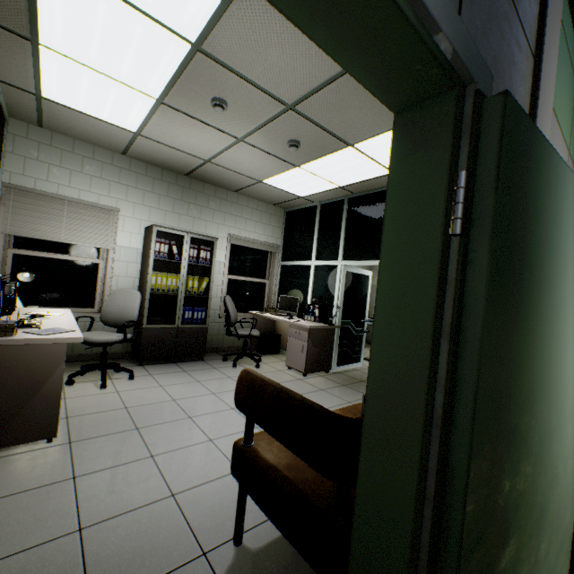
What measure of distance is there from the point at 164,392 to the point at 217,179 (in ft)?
12.1

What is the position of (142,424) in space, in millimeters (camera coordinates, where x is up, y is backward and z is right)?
(-1316, -2744, -1385)

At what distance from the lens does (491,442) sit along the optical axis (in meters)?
0.87

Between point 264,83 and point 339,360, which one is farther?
point 339,360

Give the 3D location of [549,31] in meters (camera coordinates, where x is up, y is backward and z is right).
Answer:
(1.18, -1.33, 1.22)

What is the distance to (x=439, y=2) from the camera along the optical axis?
68cm

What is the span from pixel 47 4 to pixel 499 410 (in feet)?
11.8

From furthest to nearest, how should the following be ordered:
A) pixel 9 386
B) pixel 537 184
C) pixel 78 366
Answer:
pixel 78 366 → pixel 9 386 → pixel 537 184

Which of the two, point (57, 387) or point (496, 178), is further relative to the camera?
point (57, 387)

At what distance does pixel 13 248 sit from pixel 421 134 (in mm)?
5191

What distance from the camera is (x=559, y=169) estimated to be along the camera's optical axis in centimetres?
111

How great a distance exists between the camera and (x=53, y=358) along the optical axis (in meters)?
2.29

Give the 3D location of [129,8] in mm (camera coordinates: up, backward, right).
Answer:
(1969, -2029, -1113)

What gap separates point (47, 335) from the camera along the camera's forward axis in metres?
2.25

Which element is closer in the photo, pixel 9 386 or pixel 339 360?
pixel 9 386

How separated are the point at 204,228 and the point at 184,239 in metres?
0.88

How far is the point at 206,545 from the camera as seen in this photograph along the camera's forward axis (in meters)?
1.56

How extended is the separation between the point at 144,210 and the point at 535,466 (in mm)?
5432

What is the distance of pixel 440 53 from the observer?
2.45 feet

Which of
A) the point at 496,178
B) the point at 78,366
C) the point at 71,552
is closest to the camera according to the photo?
the point at 496,178

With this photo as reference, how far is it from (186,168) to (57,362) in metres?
3.65

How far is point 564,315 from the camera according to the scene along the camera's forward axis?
126cm

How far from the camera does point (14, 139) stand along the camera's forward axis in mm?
3818
